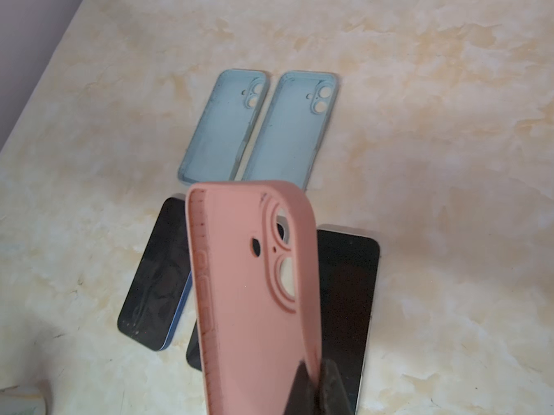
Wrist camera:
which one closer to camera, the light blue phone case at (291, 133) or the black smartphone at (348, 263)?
The black smartphone
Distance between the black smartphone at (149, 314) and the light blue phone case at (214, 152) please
~18.2cm
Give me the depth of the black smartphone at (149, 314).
~29.2cm
